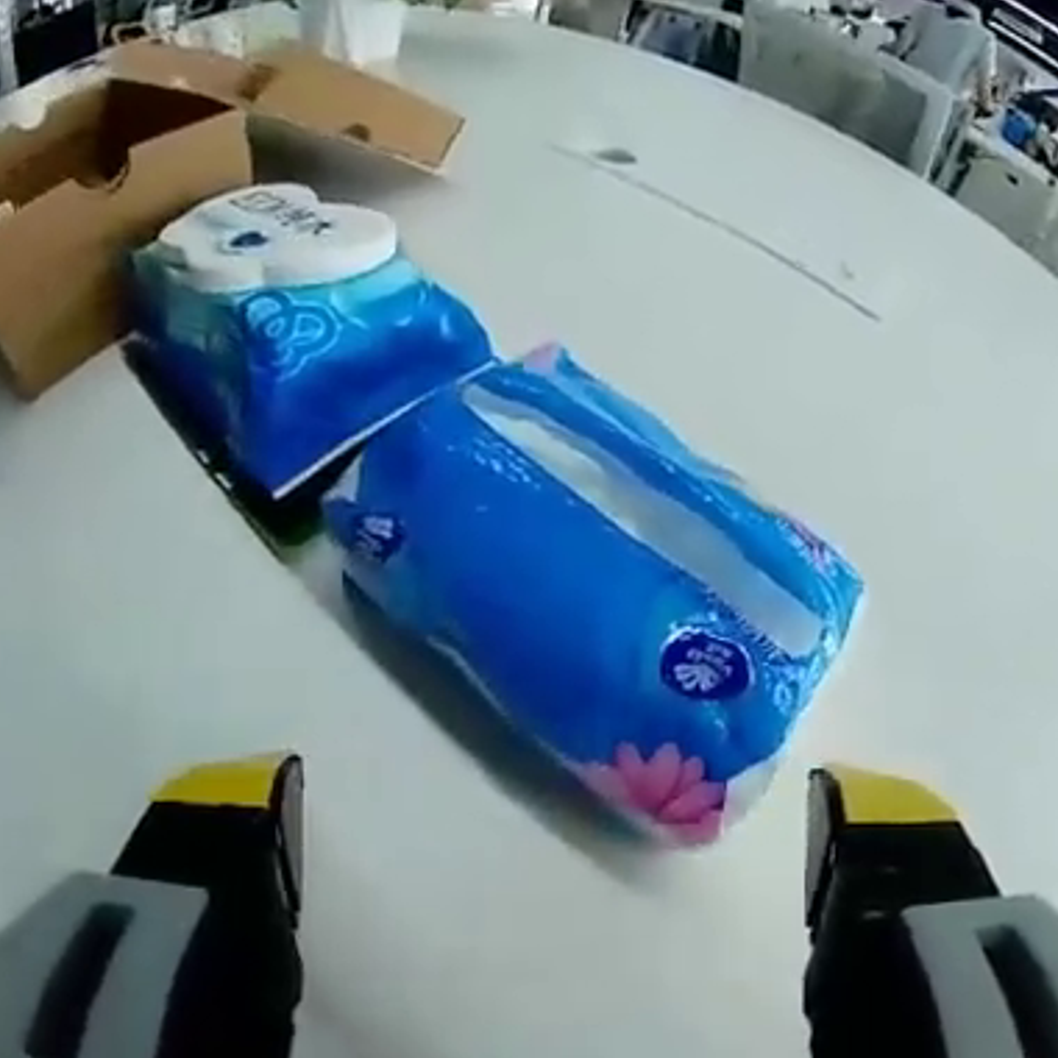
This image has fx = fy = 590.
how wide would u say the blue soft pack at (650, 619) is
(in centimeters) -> roughly 8.0 centimeters
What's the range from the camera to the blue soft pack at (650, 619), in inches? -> Looks like 4.9 inches.
